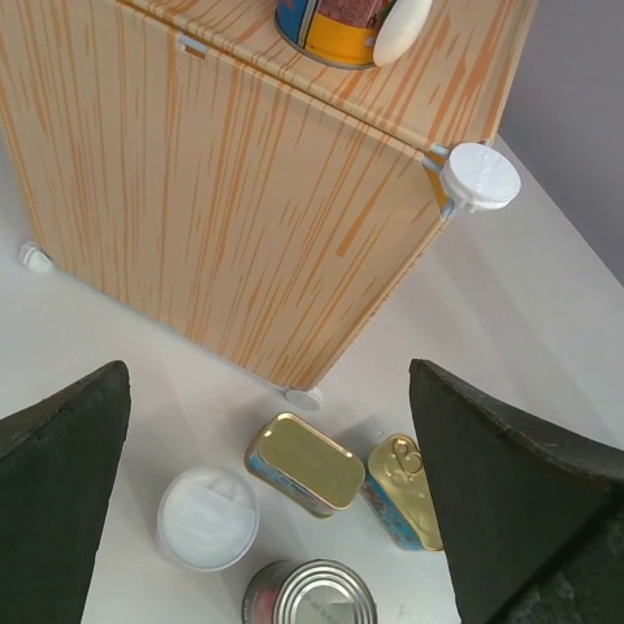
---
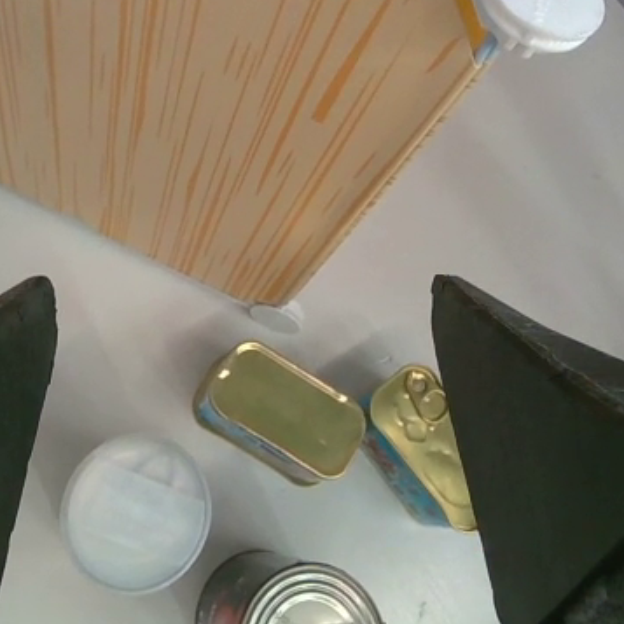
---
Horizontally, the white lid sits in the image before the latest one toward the left.
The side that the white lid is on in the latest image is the left.
